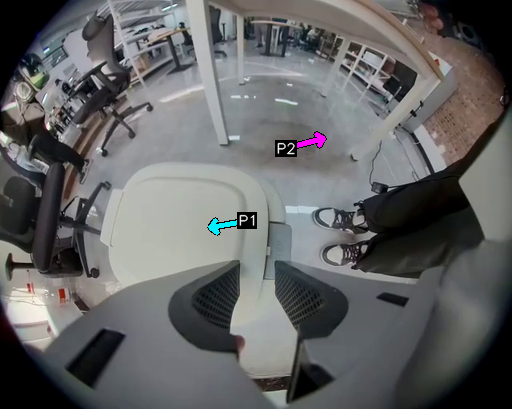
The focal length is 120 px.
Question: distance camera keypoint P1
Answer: 12.5 cm

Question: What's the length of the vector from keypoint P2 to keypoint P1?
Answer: 93.1 cm

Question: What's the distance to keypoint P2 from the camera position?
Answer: 73.9 cm

